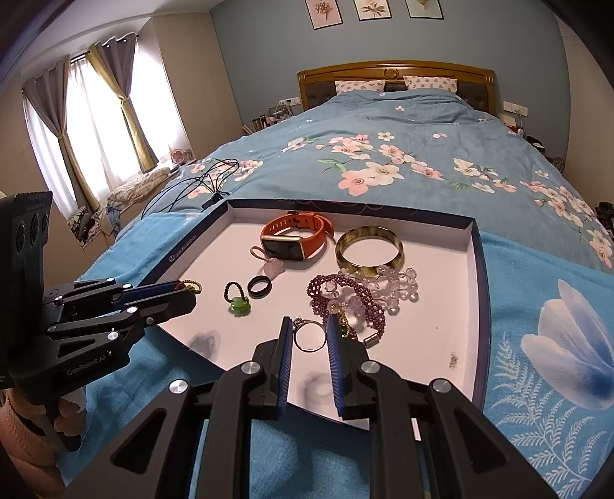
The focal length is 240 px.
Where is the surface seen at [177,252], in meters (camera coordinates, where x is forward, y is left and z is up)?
(0.244, 0.151, 0.016)

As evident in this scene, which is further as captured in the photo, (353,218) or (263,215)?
(263,215)

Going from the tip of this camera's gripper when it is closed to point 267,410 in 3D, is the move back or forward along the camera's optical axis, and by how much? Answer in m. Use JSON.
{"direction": "back", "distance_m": 0.064}

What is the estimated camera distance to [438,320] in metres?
0.148

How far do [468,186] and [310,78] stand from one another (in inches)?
82.17

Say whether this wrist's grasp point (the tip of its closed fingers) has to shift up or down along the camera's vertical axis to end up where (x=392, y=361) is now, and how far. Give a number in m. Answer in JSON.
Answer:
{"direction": "down", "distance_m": 0.025}

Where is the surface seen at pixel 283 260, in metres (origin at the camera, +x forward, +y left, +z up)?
(0.228, 0.025, 0.005)

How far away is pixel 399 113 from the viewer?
110.2 cm

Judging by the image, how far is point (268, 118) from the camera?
6.904 feet

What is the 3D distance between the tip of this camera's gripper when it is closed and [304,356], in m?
0.036

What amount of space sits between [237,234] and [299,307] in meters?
0.146

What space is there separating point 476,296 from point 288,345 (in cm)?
13.7

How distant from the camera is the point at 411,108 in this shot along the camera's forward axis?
1182mm

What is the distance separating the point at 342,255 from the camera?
8.08 inches

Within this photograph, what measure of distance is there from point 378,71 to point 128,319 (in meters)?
2.223

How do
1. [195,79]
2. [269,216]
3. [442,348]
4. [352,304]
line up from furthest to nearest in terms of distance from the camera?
1. [195,79]
2. [269,216]
3. [352,304]
4. [442,348]

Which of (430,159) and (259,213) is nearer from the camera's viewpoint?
(259,213)

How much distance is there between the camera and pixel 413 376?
0.126 metres

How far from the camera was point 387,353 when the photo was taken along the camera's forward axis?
0.142 meters

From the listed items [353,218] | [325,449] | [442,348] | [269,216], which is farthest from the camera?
[269,216]

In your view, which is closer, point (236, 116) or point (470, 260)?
point (470, 260)

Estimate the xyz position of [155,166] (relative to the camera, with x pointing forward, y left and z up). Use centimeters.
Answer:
(196.6, 162.5, 105.6)

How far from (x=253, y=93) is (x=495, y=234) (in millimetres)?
2822

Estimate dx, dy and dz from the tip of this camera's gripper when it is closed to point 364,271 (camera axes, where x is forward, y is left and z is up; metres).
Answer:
(0.058, -0.044, 0.032)

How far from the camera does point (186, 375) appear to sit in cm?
15.5

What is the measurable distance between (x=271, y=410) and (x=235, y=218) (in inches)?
11.08

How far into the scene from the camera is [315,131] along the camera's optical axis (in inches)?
31.63
